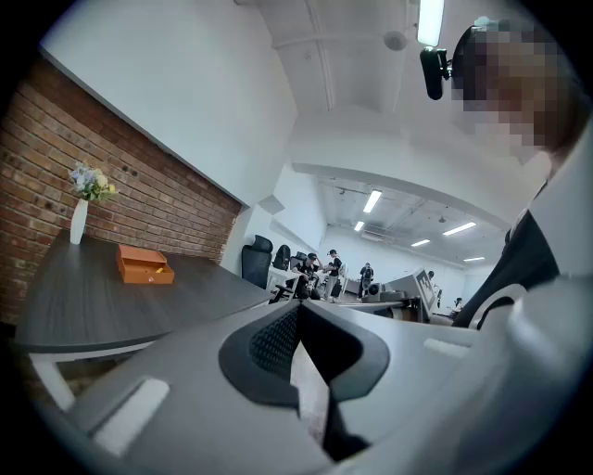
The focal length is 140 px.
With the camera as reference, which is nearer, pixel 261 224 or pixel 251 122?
pixel 251 122

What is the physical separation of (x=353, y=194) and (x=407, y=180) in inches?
102.12

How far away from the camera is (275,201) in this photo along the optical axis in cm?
164.2

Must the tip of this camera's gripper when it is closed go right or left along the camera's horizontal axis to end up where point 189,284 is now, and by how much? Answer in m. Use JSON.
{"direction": "left", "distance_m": 0.595}

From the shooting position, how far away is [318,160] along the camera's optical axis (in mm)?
1549

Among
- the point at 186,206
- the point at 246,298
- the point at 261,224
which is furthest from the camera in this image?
the point at 261,224

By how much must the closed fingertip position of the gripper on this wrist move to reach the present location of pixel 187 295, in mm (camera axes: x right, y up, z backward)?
(-520, -223, -411)

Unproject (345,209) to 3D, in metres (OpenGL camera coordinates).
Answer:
(1.657, 0.943, -4.759)

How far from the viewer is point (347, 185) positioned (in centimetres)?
342.6

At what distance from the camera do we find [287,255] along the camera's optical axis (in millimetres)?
2505

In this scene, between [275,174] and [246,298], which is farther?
[275,174]

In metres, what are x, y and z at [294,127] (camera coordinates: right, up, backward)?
(-0.061, 1.631, -1.800)

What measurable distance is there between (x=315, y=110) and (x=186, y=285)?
2.583 m

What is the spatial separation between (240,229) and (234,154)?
30.71 inches

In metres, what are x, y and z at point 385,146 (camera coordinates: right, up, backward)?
(1.060, 1.087, -1.361)

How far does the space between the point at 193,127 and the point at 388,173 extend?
1.805m

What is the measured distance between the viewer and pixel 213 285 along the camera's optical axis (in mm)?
751

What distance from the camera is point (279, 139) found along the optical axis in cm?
161.6

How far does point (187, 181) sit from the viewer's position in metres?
0.884

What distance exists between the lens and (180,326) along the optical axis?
33.4 centimetres

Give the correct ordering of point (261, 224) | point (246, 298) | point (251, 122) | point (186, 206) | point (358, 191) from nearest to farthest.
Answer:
point (246, 298), point (186, 206), point (251, 122), point (261, 224), point (358, 191)

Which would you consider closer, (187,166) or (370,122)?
(187,166)

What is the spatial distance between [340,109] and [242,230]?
224.6cm

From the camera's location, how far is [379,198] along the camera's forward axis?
3.404m

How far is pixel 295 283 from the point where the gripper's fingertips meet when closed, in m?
2.580

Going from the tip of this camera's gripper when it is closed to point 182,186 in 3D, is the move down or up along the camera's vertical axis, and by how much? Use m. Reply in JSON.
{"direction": "up", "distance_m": 0.433}

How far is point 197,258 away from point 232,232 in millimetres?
502
